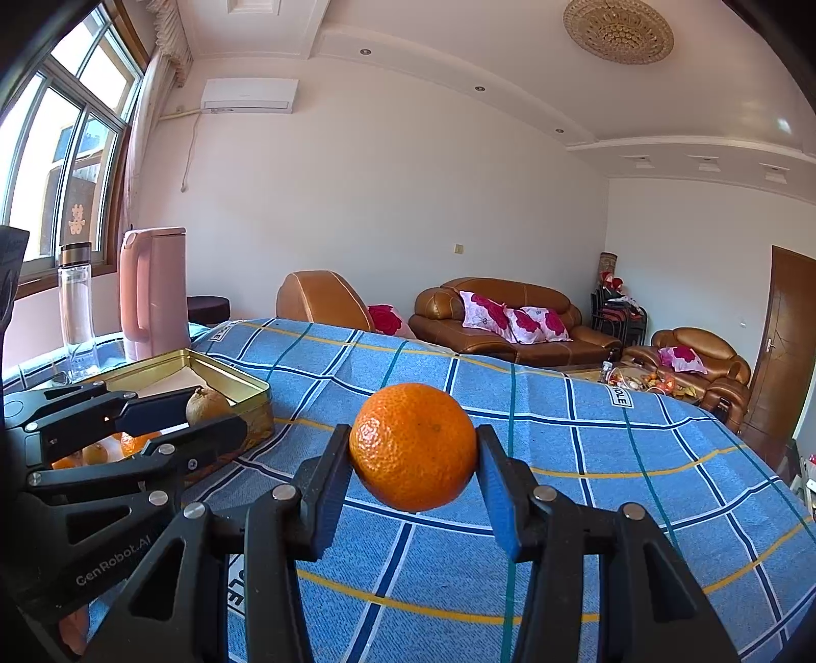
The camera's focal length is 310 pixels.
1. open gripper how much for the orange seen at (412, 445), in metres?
Probably around 0.043 metres.
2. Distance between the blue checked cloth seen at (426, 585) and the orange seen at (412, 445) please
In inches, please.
roughly 5.2 inches
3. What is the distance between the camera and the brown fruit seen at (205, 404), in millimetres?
Around 126 millimetres.
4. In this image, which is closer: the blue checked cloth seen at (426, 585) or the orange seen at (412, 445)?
The orange is nearer the lens.
